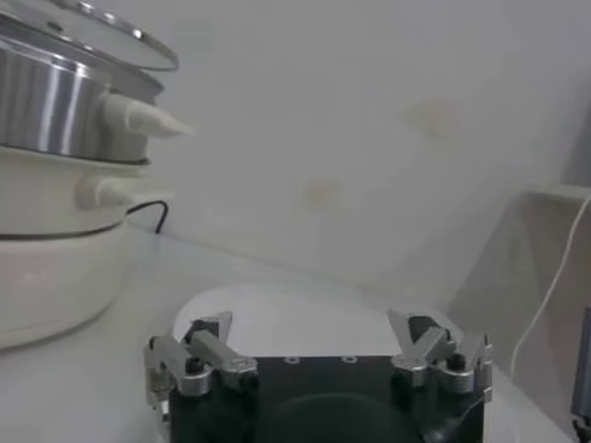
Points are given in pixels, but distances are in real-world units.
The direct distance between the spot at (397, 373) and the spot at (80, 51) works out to 0.270 metres.
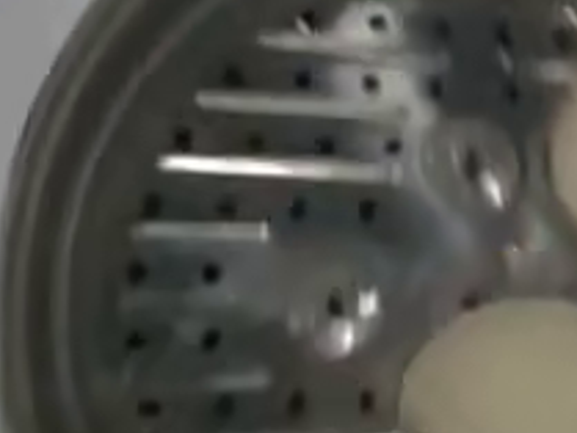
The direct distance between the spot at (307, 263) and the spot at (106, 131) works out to 0.078 metres.
